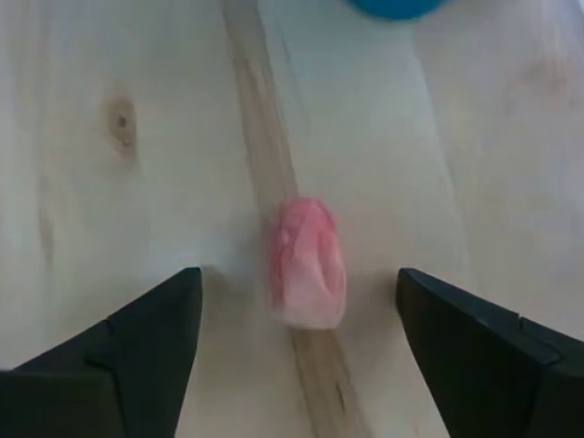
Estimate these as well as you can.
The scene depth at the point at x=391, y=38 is 12.3 cm.
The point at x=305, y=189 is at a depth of 11.8 cm.
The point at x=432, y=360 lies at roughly 9.1 cm from the camera.
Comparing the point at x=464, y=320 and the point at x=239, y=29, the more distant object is the point at x=239, y=29.
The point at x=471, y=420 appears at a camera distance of 7.8 cm.
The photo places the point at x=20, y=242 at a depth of 11.5 cm.
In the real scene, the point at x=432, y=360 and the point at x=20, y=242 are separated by 11.8 cm, point to point.
